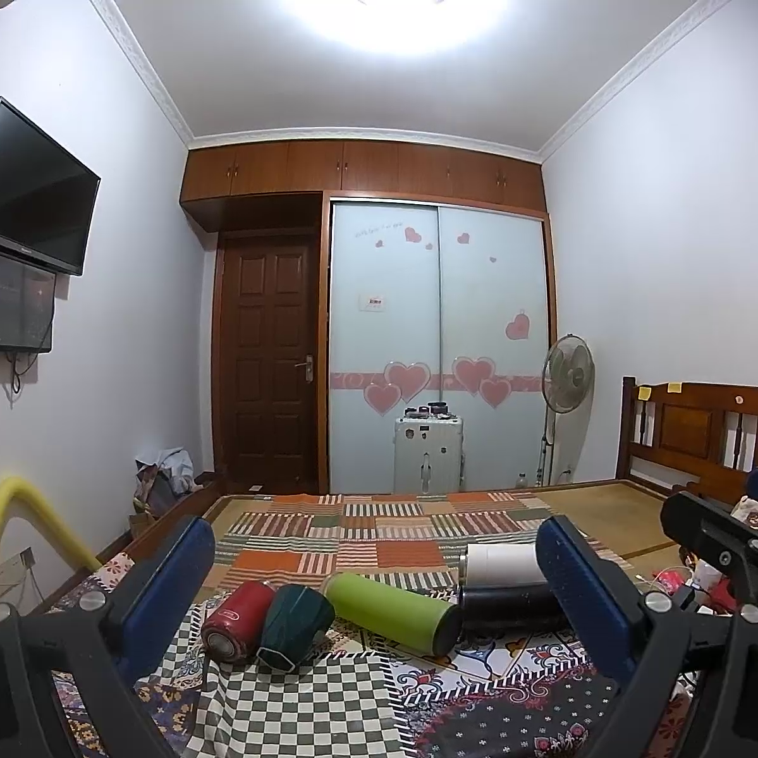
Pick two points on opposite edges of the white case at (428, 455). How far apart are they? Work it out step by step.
Physical span ≈ 35.8 cm
Edge pixels: (394, 455), (462, 456)
Span in the image = √((462 − 394)² + (456 − 455)²) = 68 px
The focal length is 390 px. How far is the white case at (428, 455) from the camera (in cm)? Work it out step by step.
Depth = focal length × physical span / span in the image = 390 × 35.8 / 68 = 205.3 cm
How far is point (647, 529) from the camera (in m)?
1.042
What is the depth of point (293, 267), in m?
2.822
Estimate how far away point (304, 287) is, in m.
2.837
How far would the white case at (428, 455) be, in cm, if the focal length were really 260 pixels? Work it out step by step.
Depth = focal length × physical span / span in the image = 260 × 35.8 / 68 = 136.9 cm
